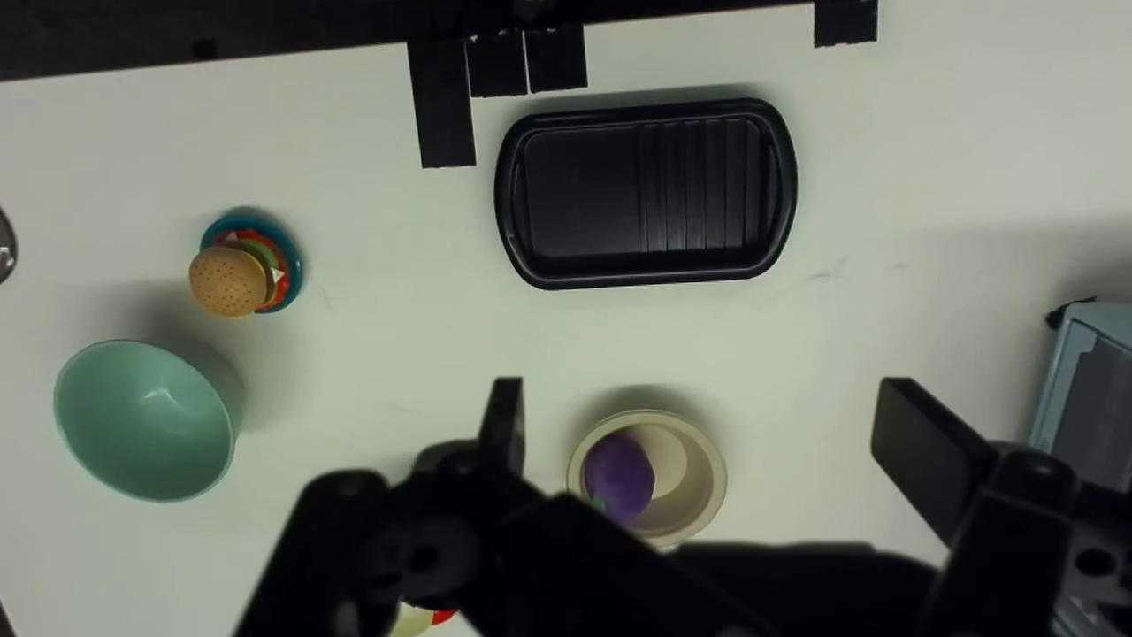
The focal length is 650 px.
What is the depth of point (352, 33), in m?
1.258
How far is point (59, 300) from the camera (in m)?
0.652
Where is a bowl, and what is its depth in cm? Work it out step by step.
Location: (147, 418)
Endpoints: (120, 491), (166, 351)
Apparent size = √((166 − 120)² + (491 − 351)²) = 147 px
Physical size ≈ 14.8 cm
Depth = focal length × physical size ÷ apparent size = 650 × 14.8 ÷ 147 = 65.4 cm
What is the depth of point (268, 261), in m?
0.595
